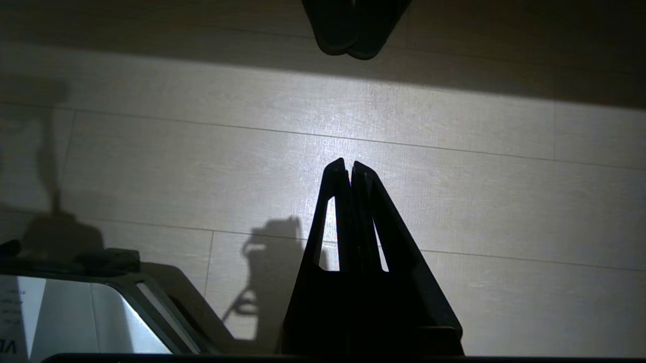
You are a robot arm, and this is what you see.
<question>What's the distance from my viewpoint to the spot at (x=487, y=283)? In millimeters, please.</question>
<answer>590 mm.</answer>
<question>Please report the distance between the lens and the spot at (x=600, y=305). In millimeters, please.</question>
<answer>Approximately 591 mm.</answer>
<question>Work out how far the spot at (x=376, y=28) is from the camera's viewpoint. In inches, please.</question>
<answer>24.6 in from the camera.</answer>
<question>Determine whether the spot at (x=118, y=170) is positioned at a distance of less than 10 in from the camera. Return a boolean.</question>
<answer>False</answer>
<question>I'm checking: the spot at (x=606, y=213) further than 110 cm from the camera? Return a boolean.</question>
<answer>False</answer>
